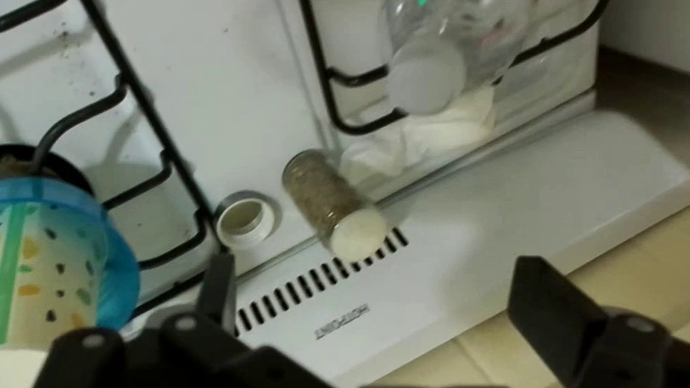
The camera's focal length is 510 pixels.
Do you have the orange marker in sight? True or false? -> False
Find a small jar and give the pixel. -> (322, 196)
